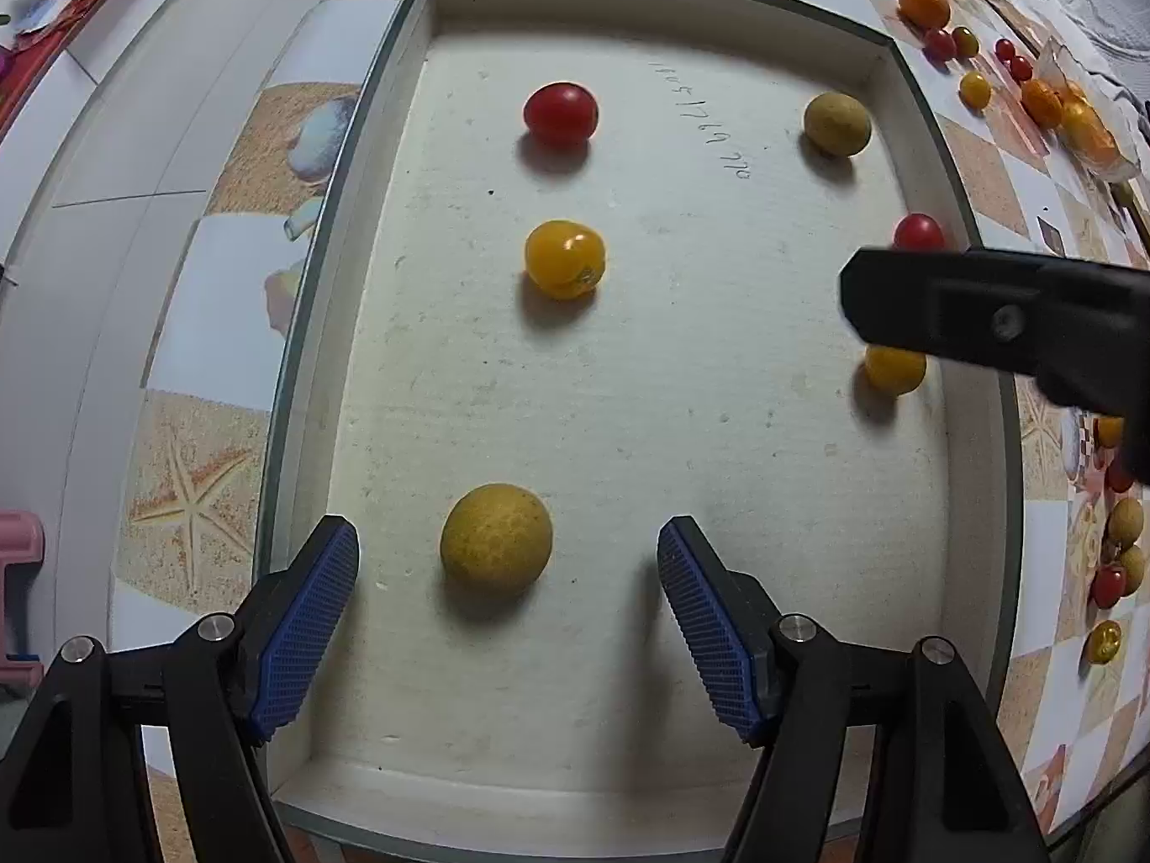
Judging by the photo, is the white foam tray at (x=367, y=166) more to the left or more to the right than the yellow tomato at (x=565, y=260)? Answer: Left.
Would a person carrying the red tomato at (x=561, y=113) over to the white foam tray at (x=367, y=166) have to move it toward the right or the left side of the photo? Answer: Left.
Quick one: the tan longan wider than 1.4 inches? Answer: No.
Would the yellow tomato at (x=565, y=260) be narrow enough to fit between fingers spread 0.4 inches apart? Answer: No.
